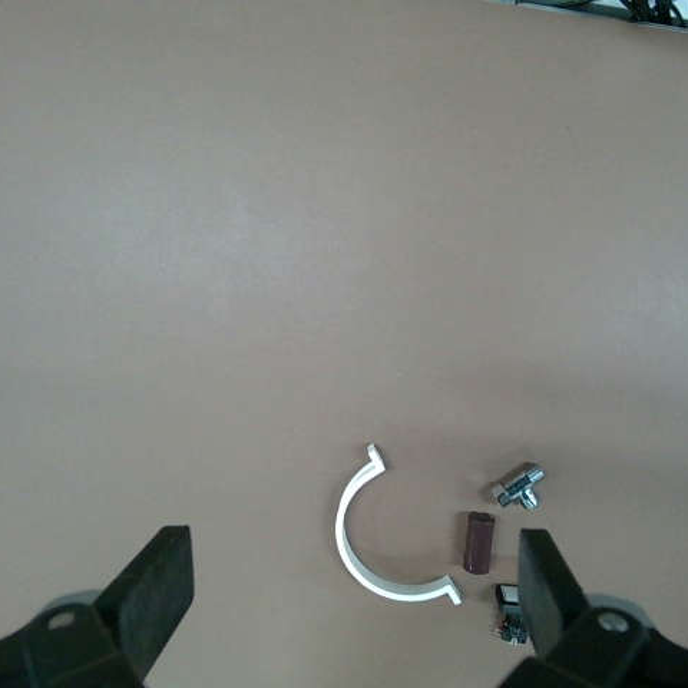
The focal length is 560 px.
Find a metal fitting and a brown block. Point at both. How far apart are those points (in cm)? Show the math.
Metal fitting: pixel (518, 489), depth ~ 60.4 cm
Brown block: pixel (479, 542), depth ~ 60.7 cm
Offset across the image ~ 7.2 cm
Depth offset = 60.7 - 60.4 = 0.3 cm
Total distance = sqrt(offset across the image**2 + depth offset**2) = sqrt(7.2**2 + 0.3**2) = 7.2 cm
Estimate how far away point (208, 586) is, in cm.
62.9
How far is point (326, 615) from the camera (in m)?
0.63
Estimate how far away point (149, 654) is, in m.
0.12
